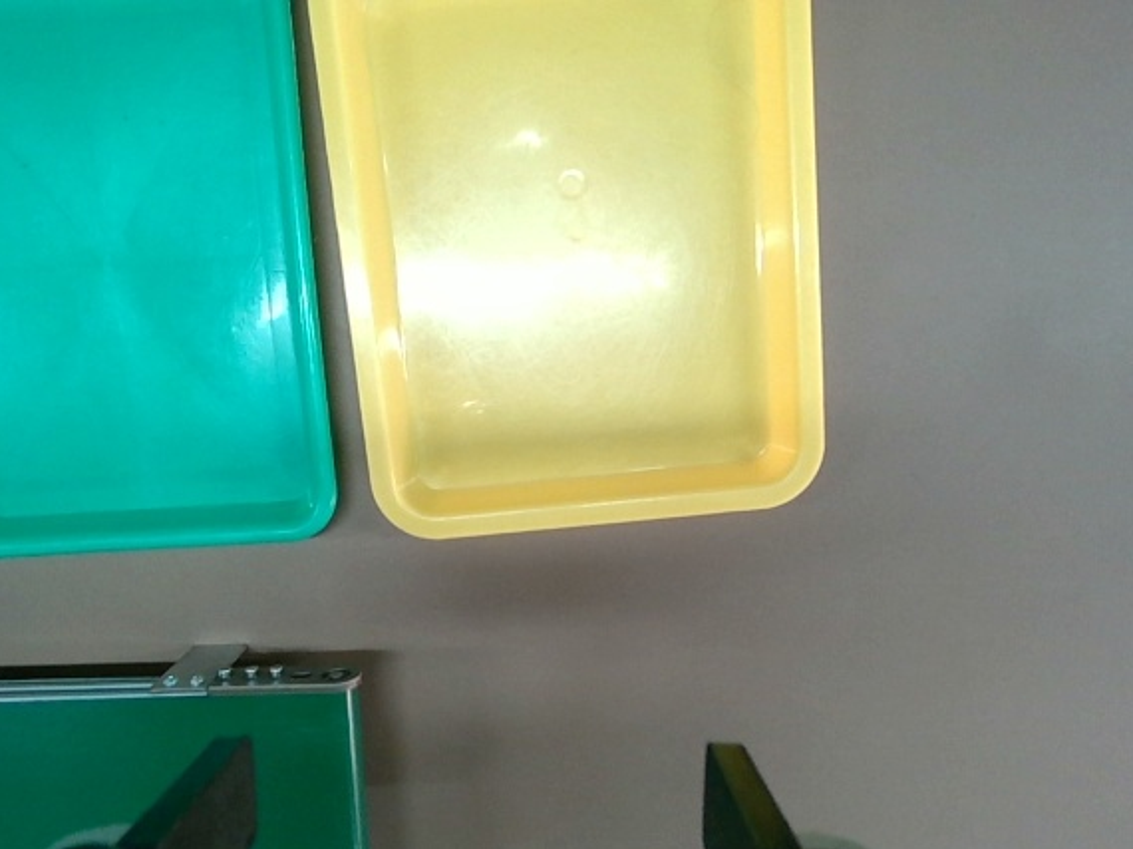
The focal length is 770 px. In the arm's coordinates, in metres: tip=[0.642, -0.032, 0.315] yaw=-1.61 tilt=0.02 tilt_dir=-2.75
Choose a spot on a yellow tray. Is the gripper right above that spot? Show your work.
Yellow tray: pixel (573, 277)
Where the gripper would land: (510, 516)
Gap right in the picture ≈ 0.039 m
Gap up in the picture ≈ 0.139 m
Picture right, in the arm's axes = (cos(yaw), sin(yaw)) = (cos(-1.61), sin(-1.61)) = (-0.039, -0.999)
Picture up, in the arm's axes = (-sin(yaw), cos(yaw)) = (0.999, -0.039)
Move = gap right × picture right + gap up × picture up = 0.039 × (-0.039, -0.999) + 0.139 × (0.999, -0.039) = (0.137, -0.044) m
Target = tip + move = (0.642, -0.032) + (0.137, -0.044) = (0.779, -0.076) m
Length of the move = √(0.137² + (-0.044)²) = 0.144 m
Lined up (within 0.02 m)? 0.144 ≥ 0.02, so no
